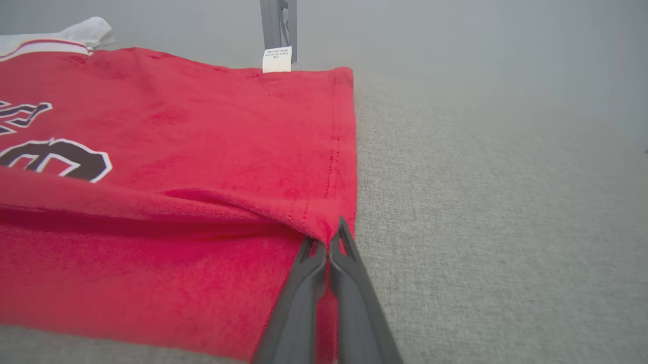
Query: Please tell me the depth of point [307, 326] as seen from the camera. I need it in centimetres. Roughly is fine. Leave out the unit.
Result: 6
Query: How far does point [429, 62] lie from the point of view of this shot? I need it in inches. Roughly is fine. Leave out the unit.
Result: 21
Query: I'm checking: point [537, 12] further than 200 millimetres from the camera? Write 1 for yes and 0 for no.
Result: 1
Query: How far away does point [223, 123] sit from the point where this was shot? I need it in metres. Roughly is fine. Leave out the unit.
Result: 0.17
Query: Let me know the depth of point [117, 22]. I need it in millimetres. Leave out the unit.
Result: 539
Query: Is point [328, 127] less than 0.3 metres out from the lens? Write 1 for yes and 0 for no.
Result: 1
